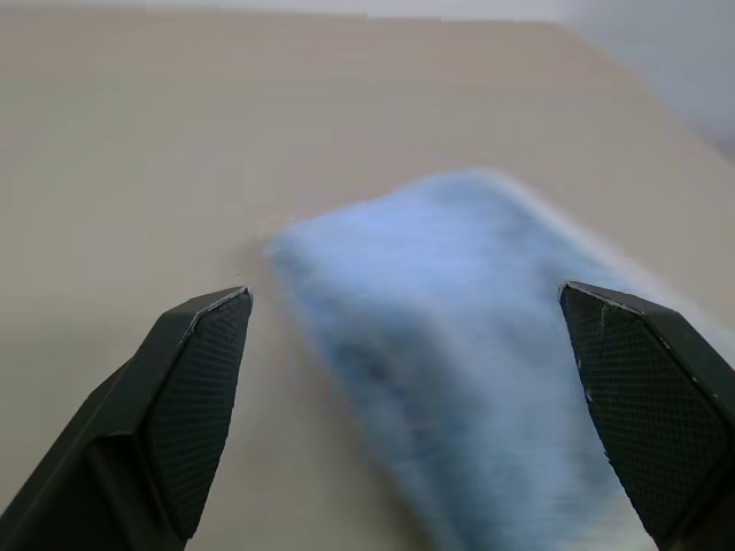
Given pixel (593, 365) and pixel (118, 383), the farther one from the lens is pixel (593, 365).
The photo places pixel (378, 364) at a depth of 148mm.
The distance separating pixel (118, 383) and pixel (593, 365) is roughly 83mm.
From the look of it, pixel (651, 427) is 71mm from the camera.
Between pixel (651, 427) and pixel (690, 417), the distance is 9mm.
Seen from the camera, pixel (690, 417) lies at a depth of 63mm.
